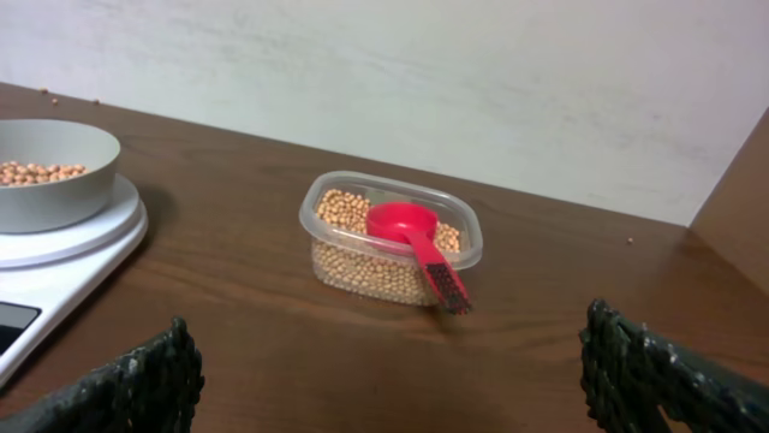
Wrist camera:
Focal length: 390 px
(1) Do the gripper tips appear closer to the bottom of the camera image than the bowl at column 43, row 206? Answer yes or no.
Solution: yes
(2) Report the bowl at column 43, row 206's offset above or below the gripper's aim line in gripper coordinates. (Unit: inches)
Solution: 1.3 down
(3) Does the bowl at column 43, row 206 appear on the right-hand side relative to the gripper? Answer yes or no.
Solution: no
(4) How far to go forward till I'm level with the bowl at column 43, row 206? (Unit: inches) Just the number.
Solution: 6.7
